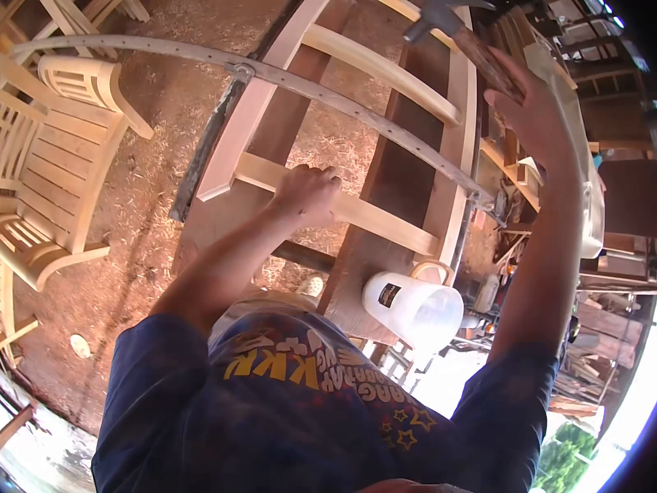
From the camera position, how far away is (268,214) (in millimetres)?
371

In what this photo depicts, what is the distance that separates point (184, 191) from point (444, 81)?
858mm

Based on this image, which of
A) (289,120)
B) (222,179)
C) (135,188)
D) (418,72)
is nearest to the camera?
(222,179)

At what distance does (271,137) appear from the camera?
0.491 metres

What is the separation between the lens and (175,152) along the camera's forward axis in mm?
1092

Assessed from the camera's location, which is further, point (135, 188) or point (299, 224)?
point (135, 188)

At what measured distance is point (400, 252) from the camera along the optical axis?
618mm

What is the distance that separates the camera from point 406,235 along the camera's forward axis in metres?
0.518

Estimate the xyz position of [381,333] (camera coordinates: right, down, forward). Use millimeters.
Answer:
(139, 223, 615)

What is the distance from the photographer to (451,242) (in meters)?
0.549

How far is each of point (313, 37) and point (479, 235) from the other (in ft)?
6.654

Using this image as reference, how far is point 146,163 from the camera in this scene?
3.428 ft

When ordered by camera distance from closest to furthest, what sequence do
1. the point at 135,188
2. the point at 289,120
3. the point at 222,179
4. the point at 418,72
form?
the point at 222,179 < the point at 289,120 < the point at 418,72 < the point at 135,188

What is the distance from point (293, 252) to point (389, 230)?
0.728 ft

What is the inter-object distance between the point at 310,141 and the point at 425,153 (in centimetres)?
100.3

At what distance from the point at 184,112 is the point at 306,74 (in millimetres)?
993

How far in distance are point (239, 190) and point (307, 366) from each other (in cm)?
35.6

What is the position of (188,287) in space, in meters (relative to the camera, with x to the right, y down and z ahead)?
(-0.176, 0.054, 0.282)

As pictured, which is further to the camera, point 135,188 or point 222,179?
point 135,188

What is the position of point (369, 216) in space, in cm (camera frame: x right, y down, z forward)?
(8.1, -5.9, 49.3)

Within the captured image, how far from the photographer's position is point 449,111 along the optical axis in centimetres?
53.7

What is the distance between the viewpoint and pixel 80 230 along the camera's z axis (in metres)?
0.669
